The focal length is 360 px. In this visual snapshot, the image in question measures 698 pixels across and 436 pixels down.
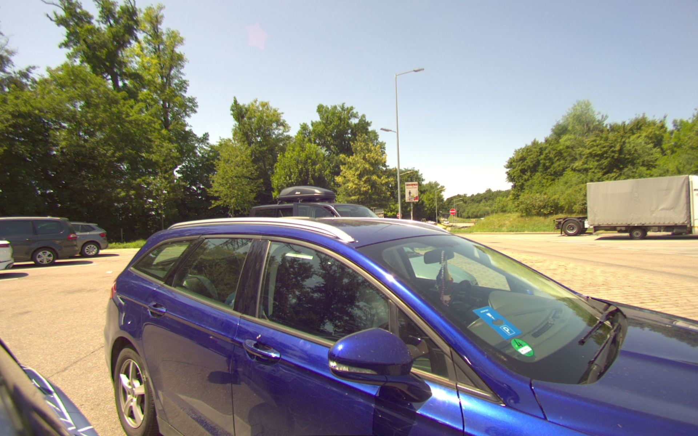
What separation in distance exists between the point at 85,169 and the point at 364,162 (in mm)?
19631

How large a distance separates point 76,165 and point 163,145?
6094mm

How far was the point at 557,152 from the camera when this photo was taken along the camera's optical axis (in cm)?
4848

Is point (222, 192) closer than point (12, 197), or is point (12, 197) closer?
point (12, 197)

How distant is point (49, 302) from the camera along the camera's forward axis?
6908 millimetres

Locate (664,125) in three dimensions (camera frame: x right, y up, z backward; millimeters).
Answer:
(35003, 9683, -39633)

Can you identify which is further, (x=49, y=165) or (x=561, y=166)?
(x=561, y=166)

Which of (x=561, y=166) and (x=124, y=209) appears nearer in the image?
(x=124, y=209)

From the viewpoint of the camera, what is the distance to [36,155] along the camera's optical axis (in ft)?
73.8

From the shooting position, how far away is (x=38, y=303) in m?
6.79

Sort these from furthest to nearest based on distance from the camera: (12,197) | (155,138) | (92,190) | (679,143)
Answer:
(679,143) → (155,138) → (92,190) → (12,197)

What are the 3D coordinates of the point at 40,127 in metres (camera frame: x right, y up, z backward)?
(-22.00, 6.30, -26.37)

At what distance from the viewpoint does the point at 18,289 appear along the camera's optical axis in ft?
27.5

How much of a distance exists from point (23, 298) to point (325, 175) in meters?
29.4

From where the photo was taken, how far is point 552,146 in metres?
48.5

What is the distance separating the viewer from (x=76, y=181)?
2491 centimetres

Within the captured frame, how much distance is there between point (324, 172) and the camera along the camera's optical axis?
37.1 metres

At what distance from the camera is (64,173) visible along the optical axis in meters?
24.1

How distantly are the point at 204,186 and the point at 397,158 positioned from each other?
831 inches

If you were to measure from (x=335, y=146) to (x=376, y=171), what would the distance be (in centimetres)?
4776

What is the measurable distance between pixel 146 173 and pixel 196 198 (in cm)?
1537

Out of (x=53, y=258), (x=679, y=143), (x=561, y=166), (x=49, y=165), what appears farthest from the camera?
(x=561, y=166)

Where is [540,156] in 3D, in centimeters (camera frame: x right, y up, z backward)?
(2546, 759, -4700)
